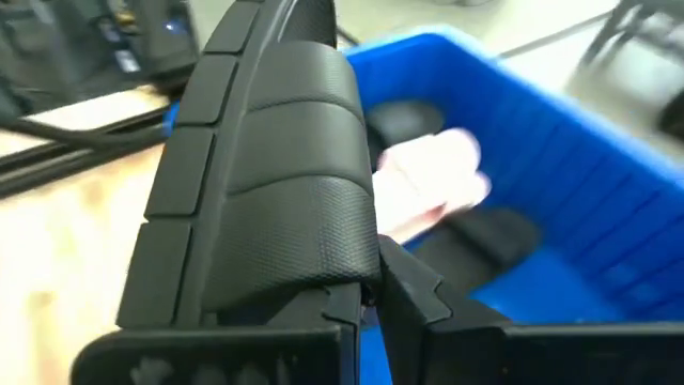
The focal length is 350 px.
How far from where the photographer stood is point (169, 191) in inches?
3.74

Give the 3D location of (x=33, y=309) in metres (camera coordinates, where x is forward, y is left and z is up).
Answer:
(0.451, 0.399, -0.157)

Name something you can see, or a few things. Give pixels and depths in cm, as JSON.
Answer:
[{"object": "pink slide", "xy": [429, 183], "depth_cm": 47.8}, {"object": "broad ribbed strap", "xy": [320, 257], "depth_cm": 7.9}]

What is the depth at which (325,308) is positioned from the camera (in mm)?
63

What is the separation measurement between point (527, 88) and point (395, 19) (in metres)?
2.89

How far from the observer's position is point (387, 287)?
0.269 ft

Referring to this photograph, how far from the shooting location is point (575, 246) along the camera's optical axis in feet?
1.64

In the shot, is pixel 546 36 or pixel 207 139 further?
pixel 546 36

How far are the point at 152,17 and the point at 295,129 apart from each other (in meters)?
0.56

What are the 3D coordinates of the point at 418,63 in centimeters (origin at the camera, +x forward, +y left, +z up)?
(56.4, -12.8, 20.4)

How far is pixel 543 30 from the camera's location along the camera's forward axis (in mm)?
3023

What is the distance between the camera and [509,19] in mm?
3132

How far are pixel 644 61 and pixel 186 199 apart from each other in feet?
11.32

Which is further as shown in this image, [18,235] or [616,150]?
[18,235]

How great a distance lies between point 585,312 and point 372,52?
0.47 m

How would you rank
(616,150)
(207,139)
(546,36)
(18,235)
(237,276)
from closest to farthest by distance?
(237,276) → (207,139) → (616,150) → (18,235) → (546,36)

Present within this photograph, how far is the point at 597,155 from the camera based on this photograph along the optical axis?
42.8cm

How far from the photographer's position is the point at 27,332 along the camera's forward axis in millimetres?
434
